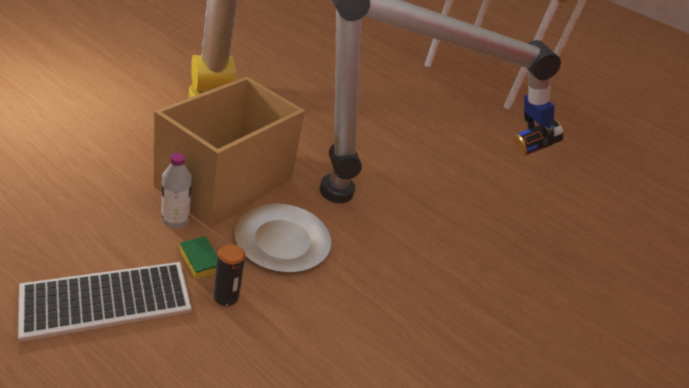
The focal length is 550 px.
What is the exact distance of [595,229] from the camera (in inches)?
64.96

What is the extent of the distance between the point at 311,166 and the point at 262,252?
39.0 centimetres

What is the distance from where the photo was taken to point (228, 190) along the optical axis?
1.284 meters

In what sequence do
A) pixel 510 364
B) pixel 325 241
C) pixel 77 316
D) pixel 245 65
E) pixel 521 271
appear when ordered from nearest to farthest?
1. pixel 77 316
2. pixel 510 364
3. pixel 325 241
4. pixel 521 271
5. pixel 245 65

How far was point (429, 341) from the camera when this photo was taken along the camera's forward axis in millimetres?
1186

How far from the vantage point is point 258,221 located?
1.348 m

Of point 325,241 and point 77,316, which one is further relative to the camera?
point 325,241

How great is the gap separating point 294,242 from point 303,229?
0.051 metres

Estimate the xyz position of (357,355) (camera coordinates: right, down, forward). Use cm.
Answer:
(2.7, 32.7, 111.8)

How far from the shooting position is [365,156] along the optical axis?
5.523ft

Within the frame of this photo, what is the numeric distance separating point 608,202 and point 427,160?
608mm

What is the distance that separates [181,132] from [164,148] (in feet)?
0.305

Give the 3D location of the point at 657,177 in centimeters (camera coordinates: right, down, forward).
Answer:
(112.9, -6.0, 198.8)

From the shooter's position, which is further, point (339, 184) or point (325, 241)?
point (339, 184)

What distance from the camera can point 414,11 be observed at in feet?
3.929

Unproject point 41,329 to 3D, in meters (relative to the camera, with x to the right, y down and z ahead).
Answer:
(-0.548, 0.245, 0.996)

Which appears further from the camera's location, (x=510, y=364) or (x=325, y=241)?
(x=325, y=241)

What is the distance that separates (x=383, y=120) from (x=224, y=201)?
766 mm

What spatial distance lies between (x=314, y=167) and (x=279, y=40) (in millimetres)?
827

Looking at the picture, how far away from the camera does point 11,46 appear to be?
173.2 cm

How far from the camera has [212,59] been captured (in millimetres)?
1602

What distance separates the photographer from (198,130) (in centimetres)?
138.8

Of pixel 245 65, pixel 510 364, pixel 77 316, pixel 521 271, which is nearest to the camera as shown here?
pixel 77 316
